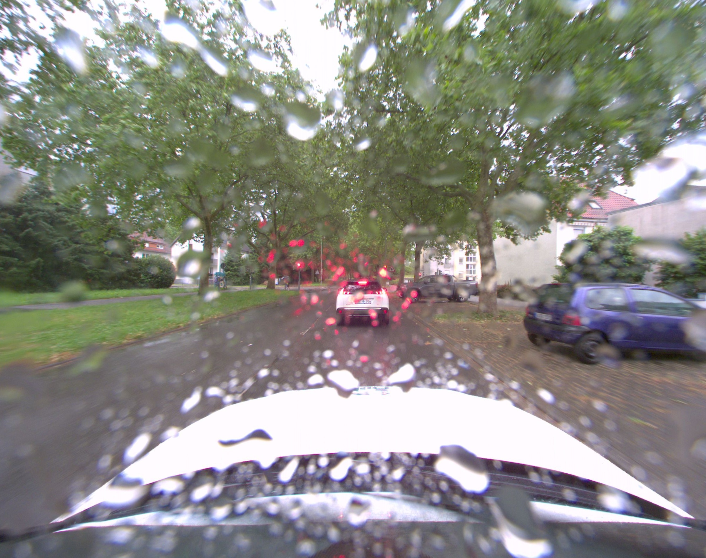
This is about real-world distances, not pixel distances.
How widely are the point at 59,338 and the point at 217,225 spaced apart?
57.0 feet

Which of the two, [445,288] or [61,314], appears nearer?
[61,314]

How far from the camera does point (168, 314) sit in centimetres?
1077

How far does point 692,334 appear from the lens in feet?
16.0

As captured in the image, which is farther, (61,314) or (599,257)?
(599,257)

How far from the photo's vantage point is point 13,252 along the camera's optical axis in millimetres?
21608

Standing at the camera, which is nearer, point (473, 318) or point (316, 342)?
point (316, 342)

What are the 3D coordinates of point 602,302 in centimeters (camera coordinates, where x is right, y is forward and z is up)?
(519, 575, -49)

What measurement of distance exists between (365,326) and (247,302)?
938 cm

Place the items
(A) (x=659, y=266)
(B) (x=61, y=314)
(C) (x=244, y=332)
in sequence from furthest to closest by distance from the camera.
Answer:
(A) (x=659, y=266)
(B) (x=61, y=314)
(C) (x=244, y=332)

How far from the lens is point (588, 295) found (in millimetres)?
5080

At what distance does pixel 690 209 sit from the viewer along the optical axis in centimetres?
1511

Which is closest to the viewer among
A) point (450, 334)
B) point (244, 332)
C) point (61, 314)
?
point (450, 334)

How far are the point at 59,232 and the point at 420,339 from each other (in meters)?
31.8

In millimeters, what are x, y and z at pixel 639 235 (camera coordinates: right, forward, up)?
(18451, 17704, 2796)

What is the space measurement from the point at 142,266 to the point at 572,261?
130 feet

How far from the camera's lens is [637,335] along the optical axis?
489cm

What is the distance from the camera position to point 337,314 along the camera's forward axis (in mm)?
9061

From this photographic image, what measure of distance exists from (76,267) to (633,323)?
34.9 m

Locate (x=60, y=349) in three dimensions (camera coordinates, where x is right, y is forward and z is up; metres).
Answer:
(-5.59, 5.64, -1.34)

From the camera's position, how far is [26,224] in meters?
22.0

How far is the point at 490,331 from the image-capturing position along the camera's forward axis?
7.75 meters

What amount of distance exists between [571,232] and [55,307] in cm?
3429
